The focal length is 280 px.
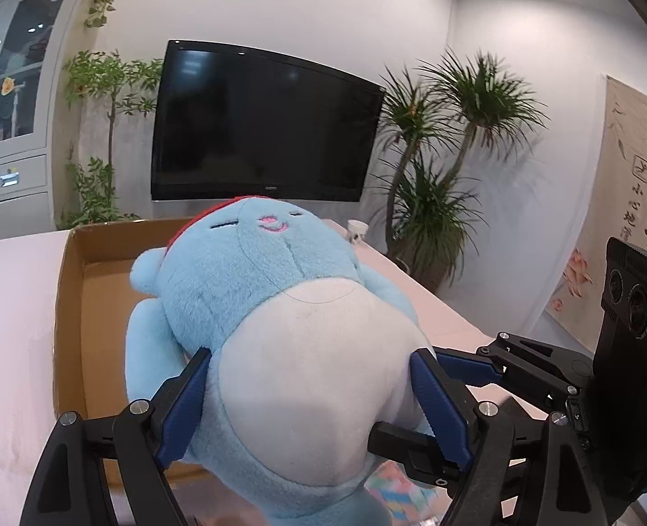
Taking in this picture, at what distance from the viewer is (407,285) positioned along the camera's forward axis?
0.768 m

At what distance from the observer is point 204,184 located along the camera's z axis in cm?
108.0

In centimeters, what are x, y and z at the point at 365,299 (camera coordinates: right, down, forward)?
(1.8, 1.6, 12.2)

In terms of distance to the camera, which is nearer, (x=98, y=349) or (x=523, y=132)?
(x=98, y=349)

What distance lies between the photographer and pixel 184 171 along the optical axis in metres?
1.007

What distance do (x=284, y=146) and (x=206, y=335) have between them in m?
1.220

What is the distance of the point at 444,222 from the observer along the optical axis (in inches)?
53.10

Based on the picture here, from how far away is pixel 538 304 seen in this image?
1.385 meters

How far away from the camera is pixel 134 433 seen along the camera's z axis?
0.058 meters

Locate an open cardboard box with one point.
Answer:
(71, 312)

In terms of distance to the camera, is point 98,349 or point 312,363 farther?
point 98,349

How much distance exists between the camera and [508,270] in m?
1.522

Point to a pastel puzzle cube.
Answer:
(395, 497)

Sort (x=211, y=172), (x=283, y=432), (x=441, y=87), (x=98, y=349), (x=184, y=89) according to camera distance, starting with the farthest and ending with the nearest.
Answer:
(x=441, y=87) → (x=211, y=172) → (x=184, y=89) → (x=98, y=349) → (x=283, y=432)

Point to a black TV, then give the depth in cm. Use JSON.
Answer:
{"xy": [265, 124], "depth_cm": 108.5}

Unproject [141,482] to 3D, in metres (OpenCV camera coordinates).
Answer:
(-0.046, 0.056, 0.042)

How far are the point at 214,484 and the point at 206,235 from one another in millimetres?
274

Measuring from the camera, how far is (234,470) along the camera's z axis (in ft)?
0.291

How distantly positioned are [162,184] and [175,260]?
108.2cm

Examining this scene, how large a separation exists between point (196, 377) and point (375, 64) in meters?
1.626

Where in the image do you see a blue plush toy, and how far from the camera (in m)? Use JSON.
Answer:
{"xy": [265, 295], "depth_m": 0.114}
